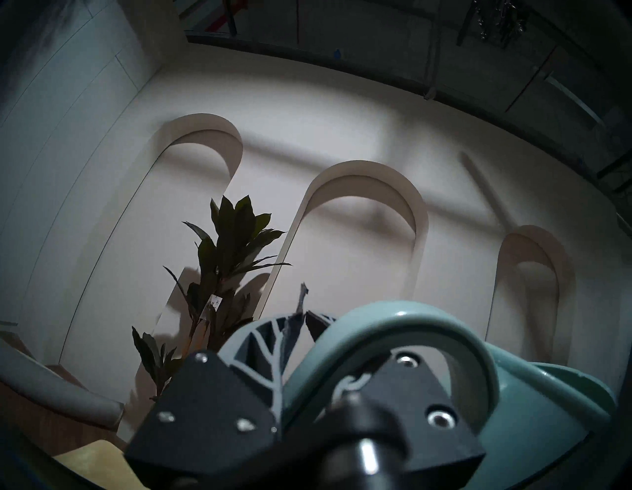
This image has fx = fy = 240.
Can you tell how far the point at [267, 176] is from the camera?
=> 5.1 feet
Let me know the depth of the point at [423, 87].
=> 5.8 feet
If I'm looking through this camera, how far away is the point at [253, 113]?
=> 5.7 feet
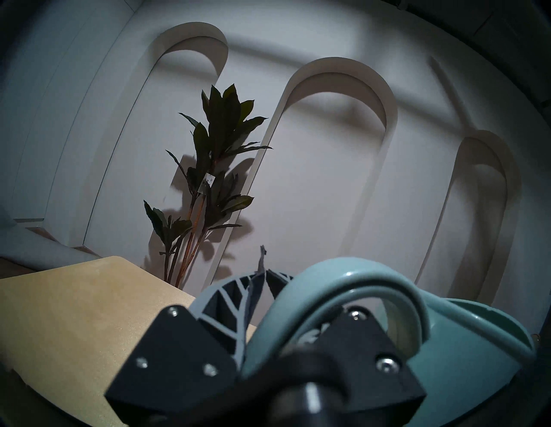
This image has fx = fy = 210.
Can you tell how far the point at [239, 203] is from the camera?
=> 4.3 feet
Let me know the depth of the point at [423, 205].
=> 4.2 feet
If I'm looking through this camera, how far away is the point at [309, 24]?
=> 4.6 feet
